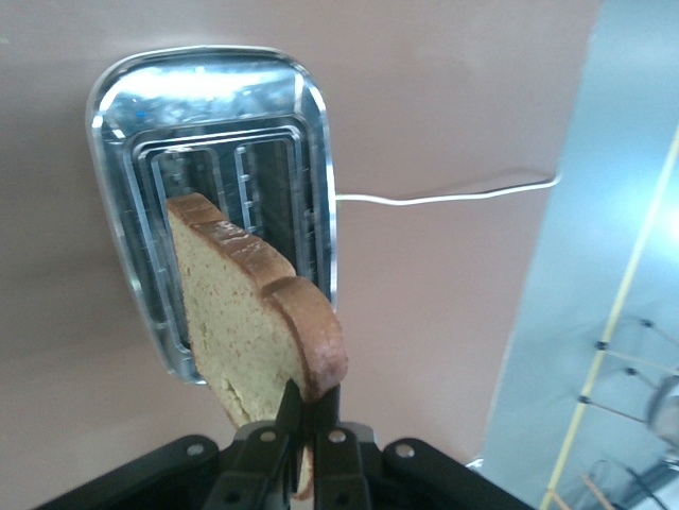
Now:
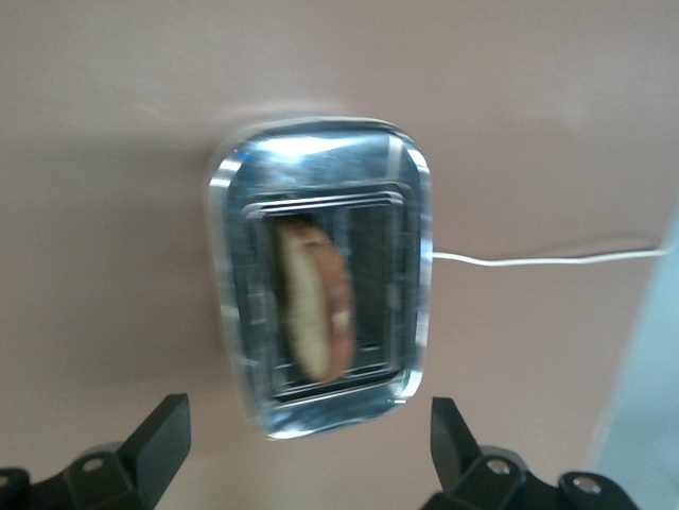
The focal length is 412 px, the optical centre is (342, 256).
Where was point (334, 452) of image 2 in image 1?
hidden
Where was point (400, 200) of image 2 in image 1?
[300, 134]
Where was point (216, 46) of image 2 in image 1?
out of view
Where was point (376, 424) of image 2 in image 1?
hidden
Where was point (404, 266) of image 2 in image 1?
[310, 202]
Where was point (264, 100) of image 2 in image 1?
[148, 32]
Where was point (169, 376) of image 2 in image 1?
[76, 342]
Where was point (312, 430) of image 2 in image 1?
hidden
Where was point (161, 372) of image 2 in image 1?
[67, 339]
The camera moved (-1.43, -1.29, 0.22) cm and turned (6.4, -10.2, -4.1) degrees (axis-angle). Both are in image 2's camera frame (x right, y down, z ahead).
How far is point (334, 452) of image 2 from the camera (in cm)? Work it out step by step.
Same point in image 1: hidden, so can't triangulate
Depth ≈ 60.1 cm
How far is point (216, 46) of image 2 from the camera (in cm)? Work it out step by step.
Same point in image 1: out of view, so can't triangulate
Depth ≈ 39.2 cm
